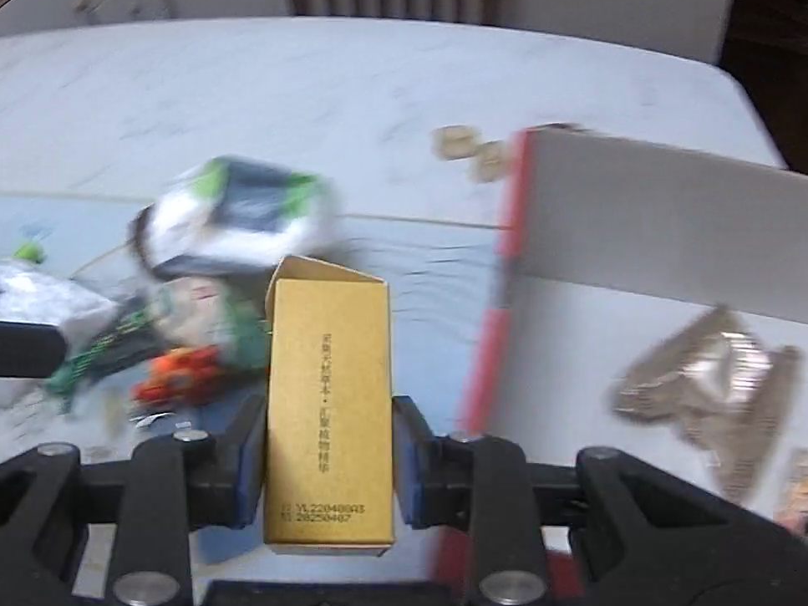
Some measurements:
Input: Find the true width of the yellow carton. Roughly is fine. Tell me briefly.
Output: 27 mm
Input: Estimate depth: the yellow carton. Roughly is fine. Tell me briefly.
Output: Approximately 134 mm.
